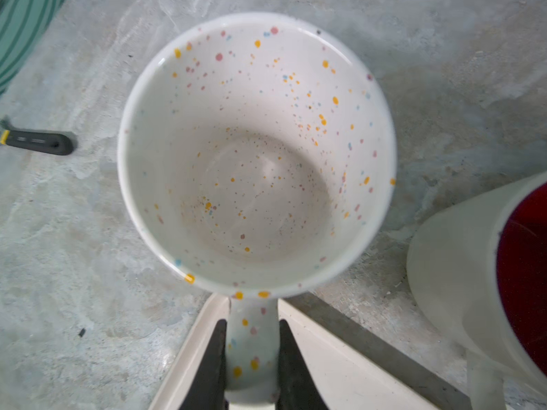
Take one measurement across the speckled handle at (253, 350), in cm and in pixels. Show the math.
True size ~ 1.7 cm
Endpoints: (226, 350), (278, 351)
Size in the image = sqrt((278 - 226)**2 + (351 - 350)**2) = 52 px
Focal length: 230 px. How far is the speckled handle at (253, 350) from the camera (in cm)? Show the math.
Distance = focal length * true size / size in the image = 230 * 1.7 / 52 = 7.5 cm
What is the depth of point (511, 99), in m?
0.166
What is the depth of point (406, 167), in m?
0.172
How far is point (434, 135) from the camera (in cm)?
17.3
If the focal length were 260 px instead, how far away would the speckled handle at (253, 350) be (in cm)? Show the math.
Distance = focal length * true size / size in the image = 260 * 1.7 / 52 = 8.5 cm
